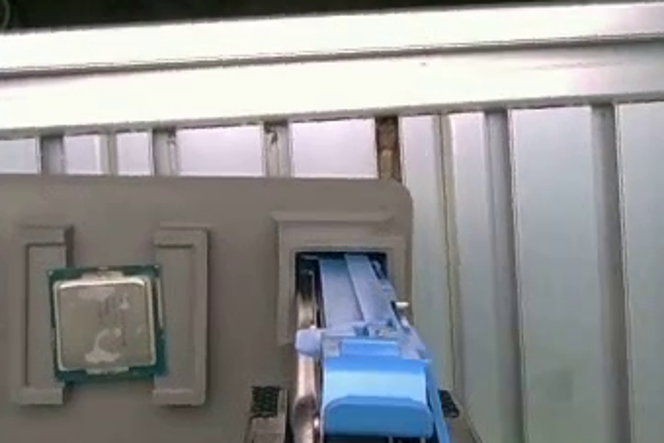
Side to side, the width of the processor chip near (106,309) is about 3.6 cm.
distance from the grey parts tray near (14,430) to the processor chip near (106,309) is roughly 5.9 cm
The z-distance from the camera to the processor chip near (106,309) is 25.6 cm.
